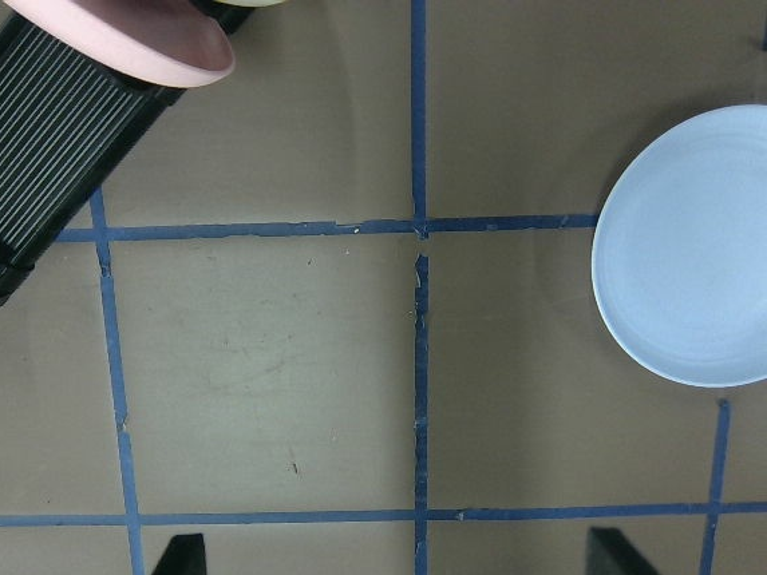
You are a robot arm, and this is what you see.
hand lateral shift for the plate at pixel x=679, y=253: right by 24 centimeters
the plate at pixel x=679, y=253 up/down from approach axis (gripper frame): up by 7 centimeters
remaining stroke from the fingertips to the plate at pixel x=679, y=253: 31 centimeters
